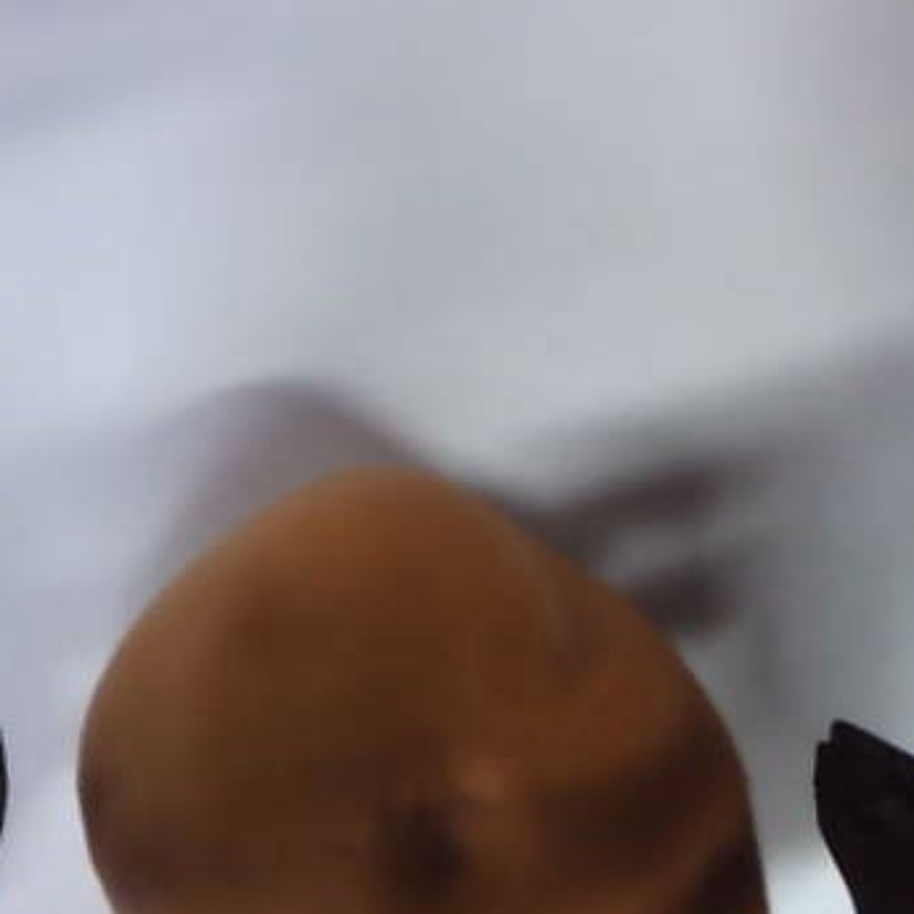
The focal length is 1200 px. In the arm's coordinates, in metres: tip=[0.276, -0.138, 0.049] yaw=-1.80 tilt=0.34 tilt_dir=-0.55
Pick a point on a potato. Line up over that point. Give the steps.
Potato: at (438, 817)
Where the gripper would land: (416, 769)
Error right in the image: about -0.002 m
Error up in the image: about 0.005 m, after correcting for the viewing angle (in raw pixels, the point is below the landing spot)
Image right, in the arm's axes = (cos(yaw), sin(yaw)) = (cos(-1.80), sin(-1.80)) = (-0.227, -0.974)
Image up, in the arm's axes = (-sin(yaw), cos(yaw)) = (0.974, -0.227)
Move = error right * image right + error up * image up = -0.002 * (-0.227, -0.974) + 0.005 * (0.974, -0.227) = (0.005, 0.001) m
Goal = tip + move = (0.276, -0.138) + (0.005, 0.001) = (0.281, -0.137) m
Length of the move = sqrt(0.005^2 + 0.001^2) = 0.005 m
Lined up to begin with (within 0.02 m)? 0.005 < 0.02, so yes
